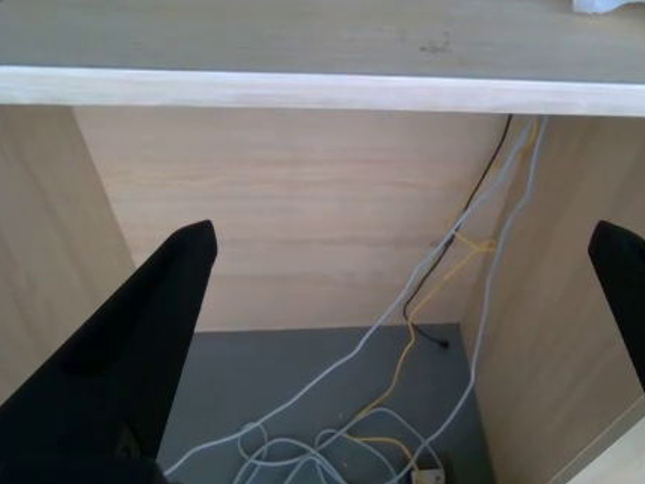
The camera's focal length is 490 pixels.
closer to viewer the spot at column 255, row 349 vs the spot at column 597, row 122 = The spot at column 597, row 122.
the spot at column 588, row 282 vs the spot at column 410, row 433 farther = The spot at column 410, row 433.
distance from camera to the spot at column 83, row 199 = 871 mm.
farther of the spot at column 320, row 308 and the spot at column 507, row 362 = The spot at column 320, row 308.
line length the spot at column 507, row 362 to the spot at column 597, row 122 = 512 mm.
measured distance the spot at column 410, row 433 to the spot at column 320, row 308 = 354 mm.
